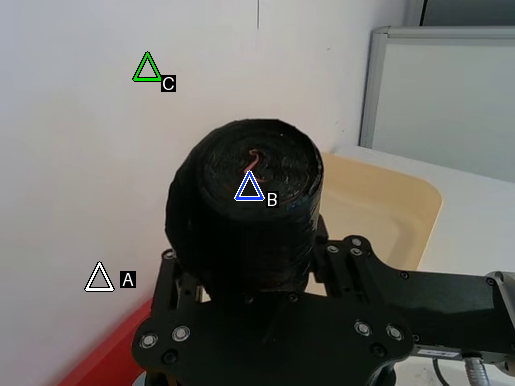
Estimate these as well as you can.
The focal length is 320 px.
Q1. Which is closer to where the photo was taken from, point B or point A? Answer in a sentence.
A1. Checking point B against point A, the one with less depth is point B.

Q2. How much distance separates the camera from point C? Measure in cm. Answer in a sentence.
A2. From the viewpoint of this photo, point C is 30.4 cm away.

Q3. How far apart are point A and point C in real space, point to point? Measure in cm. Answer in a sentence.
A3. Measured in 3D, the distance from point A to point C is 21.9 cm.

